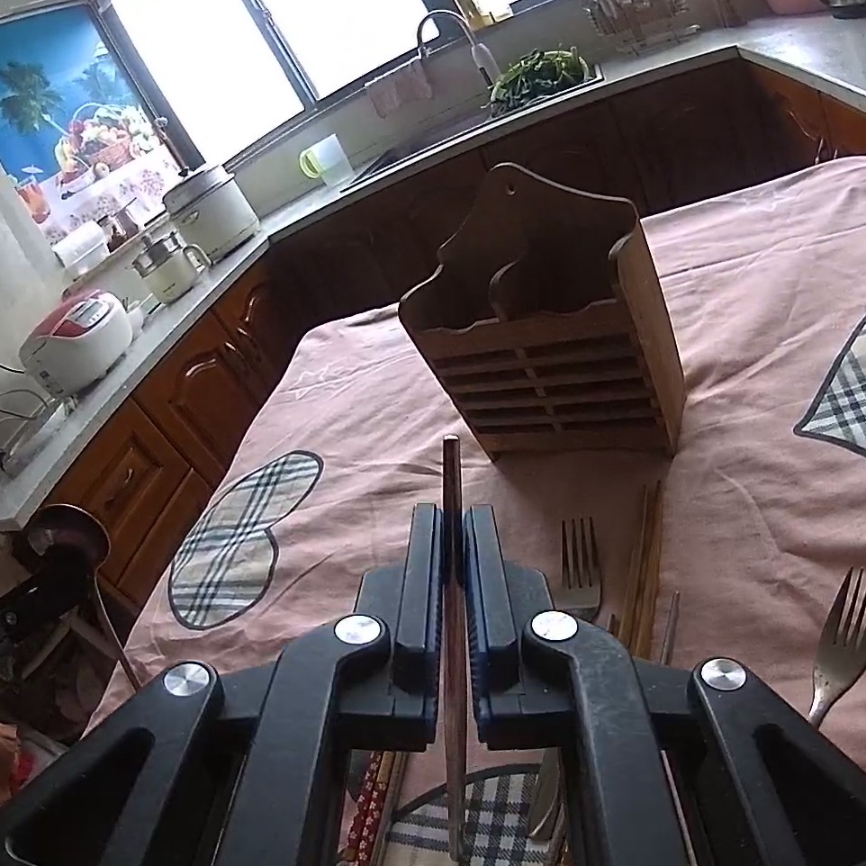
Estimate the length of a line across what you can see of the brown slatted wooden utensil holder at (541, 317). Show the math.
Actual size: about 17.8 cm
Edges: (541, 177), (542, 450)
Size in the image = sqrt((542 - 541)^2 + (450 - 177)^2) = 273 px
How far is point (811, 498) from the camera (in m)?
0.245
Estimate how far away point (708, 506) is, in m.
0.281
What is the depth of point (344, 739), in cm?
6.5
